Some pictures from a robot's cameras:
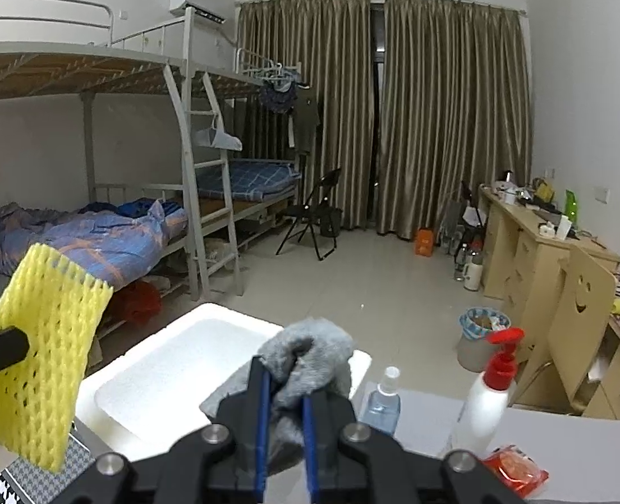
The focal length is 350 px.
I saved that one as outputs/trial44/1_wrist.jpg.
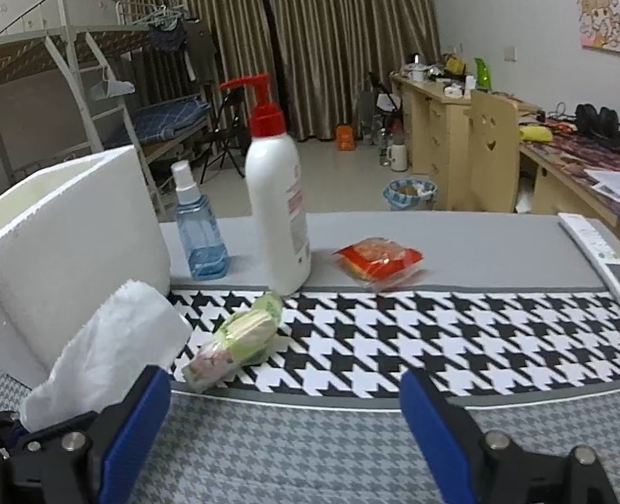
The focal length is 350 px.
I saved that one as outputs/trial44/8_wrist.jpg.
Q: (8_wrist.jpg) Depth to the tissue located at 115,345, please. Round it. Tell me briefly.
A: Estimated at 16 cm.
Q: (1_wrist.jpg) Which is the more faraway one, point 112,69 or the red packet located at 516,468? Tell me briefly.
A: Farther: point 112,69
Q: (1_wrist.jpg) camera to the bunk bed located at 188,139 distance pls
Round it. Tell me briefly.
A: Roughly 165 cm.
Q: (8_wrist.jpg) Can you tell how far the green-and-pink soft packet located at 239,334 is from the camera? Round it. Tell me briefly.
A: Looks like 24 cm.
